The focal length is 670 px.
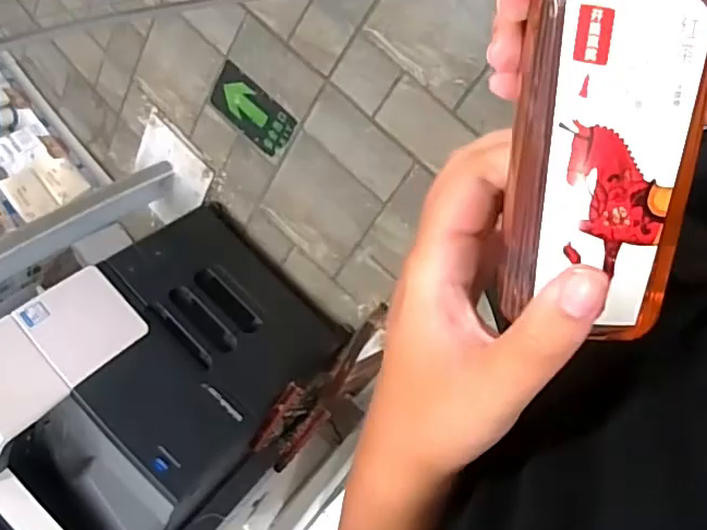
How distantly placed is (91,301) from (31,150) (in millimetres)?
878

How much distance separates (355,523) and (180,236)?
1.480 metres

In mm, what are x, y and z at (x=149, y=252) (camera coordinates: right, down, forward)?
(-531, -30, 1670)

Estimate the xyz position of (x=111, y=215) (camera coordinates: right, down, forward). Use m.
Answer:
(-0.805, -0.155, 2.094)

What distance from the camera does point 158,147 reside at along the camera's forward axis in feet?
6.458

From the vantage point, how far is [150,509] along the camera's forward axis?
1.375 meters

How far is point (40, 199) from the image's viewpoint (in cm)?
194.5

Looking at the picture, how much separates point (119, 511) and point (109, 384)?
11.27 inches

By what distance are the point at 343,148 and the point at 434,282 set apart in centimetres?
145.5

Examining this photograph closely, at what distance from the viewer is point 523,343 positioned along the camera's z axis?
0.210 m

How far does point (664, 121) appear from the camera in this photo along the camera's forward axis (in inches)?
7.03

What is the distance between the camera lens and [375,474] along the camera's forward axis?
0.283m

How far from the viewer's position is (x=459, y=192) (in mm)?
254

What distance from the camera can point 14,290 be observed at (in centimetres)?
204.1

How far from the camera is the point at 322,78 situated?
1.613 m

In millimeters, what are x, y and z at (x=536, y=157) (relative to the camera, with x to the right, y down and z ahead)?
(56, -33, 199)
